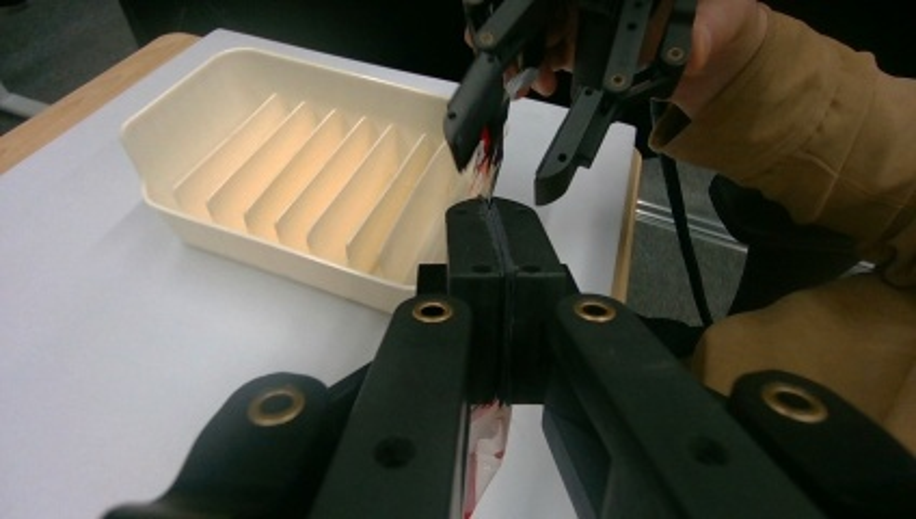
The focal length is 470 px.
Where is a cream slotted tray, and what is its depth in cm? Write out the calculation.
Location: (329, 189)
Edges: (259, 267), (328, 67)
Size in pixels = sqrt((328 - 259)^2 + (267 - 67)^2) = 212 px
True size: about 15.9 cm
Distance = focal length * true size / size in pixels = 470 * 15.9 / 212 = 35.2 cm
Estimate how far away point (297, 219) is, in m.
0.316
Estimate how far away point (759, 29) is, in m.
0.261
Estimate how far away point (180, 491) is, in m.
0.049
